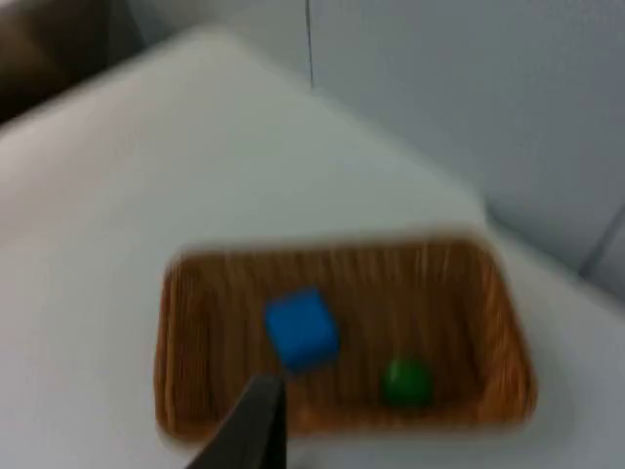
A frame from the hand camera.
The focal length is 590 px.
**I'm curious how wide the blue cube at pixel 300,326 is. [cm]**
About 5.2 cm

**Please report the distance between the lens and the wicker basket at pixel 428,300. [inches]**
About 21.9 in

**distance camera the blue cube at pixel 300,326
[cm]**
About 49.0 cm

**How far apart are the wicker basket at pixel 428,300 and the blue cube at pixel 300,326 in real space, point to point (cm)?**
About 13.6 cm

